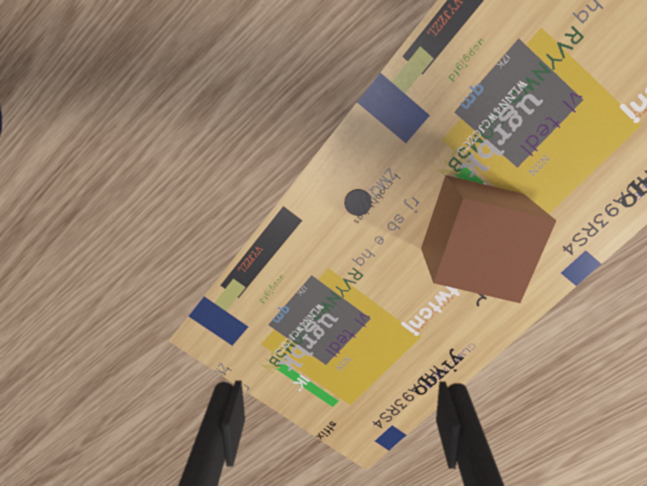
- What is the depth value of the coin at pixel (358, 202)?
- 35.8 cm
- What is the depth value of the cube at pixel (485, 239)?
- 30.3 cm
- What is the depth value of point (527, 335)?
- 39.5 cm
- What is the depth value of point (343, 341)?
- 40.6 cm
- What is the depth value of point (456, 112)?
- 33.3 cm
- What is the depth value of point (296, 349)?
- 41.1 cm
